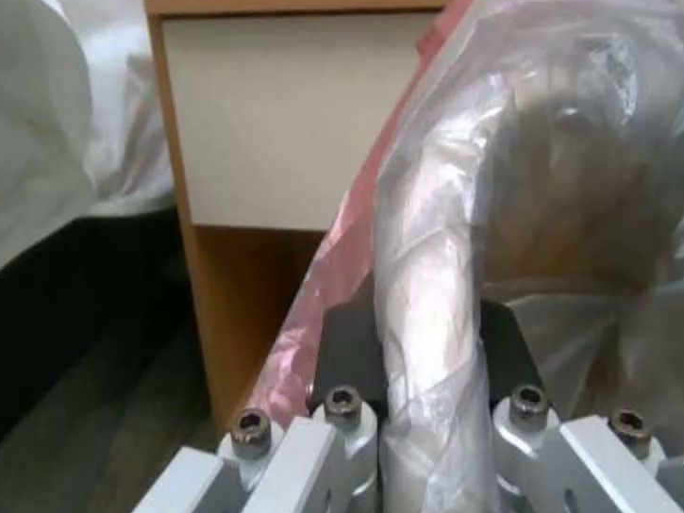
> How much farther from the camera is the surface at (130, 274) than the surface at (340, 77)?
145 mm.
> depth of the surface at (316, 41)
397 mm.
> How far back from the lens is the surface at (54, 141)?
328 mm.
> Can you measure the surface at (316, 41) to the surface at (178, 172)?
174 mm.
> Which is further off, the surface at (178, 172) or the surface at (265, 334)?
The surface at (265, 334).
